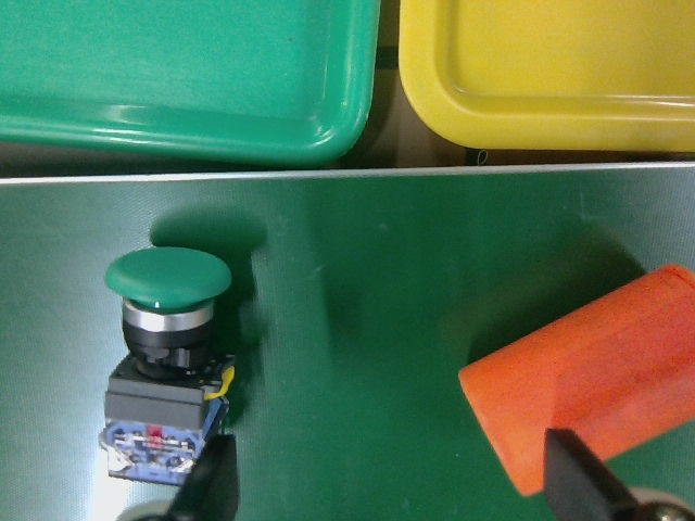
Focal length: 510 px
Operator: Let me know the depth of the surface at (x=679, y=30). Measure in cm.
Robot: About 22.7 cm from the camera.
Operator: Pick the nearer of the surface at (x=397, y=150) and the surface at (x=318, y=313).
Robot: The surface at (x=318, y=313), I think.
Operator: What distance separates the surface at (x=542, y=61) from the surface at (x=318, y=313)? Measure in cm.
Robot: Roughly 15.5 cm in a straight line.
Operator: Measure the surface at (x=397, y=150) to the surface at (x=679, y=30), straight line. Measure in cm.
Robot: Roughly 13.7 cm in a straight line.
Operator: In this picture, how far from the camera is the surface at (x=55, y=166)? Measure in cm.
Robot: Somewhere near 24.1 cm.
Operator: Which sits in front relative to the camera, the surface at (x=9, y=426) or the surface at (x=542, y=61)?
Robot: The surface at (x=9, y=426) is in front.
